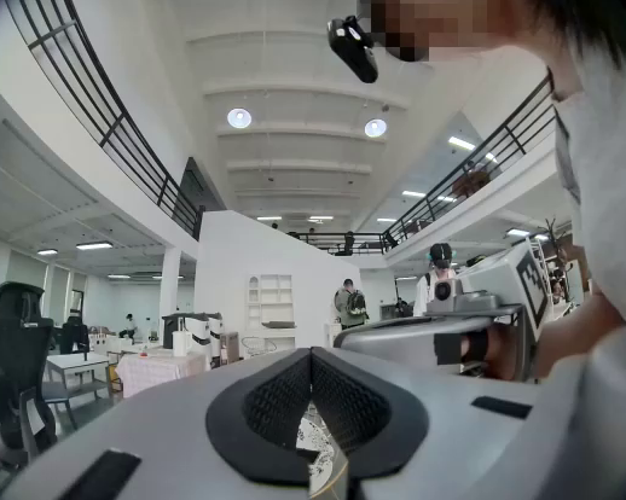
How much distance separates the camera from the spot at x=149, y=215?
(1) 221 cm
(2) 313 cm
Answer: 1
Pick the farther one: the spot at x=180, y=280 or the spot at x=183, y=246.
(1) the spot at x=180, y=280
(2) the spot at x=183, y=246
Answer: 1
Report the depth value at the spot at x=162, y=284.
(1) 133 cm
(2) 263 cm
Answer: 2
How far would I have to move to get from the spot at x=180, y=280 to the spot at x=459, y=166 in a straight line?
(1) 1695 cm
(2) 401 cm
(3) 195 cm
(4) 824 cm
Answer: 4
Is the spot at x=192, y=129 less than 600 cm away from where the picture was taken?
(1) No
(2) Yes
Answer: 2
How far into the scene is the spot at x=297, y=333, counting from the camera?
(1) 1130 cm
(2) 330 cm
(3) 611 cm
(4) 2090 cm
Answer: 2
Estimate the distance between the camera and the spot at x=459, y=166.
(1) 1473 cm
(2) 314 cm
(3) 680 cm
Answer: 2
